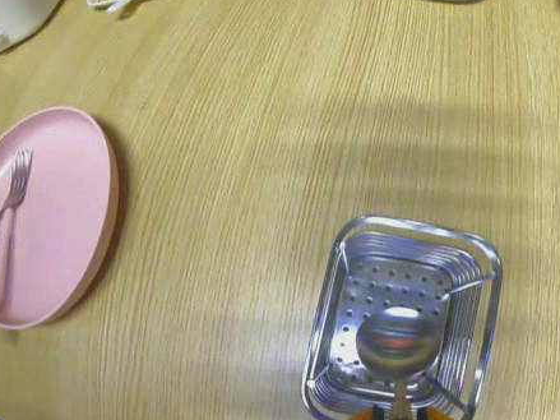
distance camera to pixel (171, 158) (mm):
327
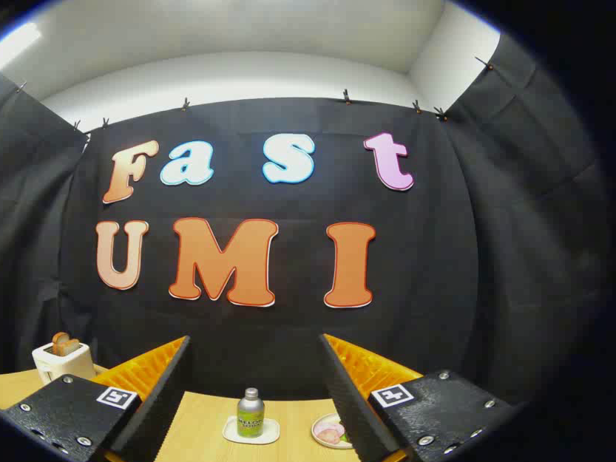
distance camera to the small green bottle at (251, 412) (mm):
352
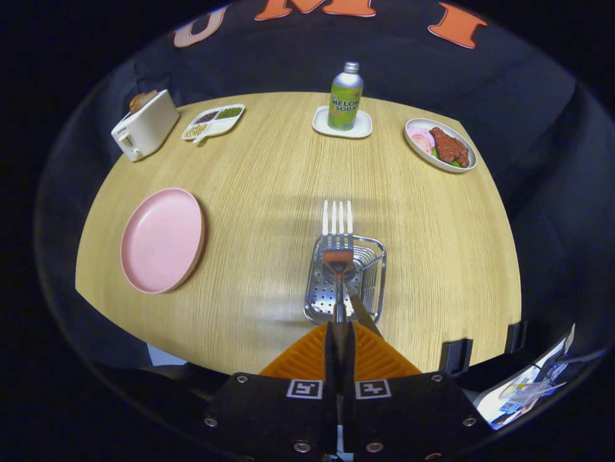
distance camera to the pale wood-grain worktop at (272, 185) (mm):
357
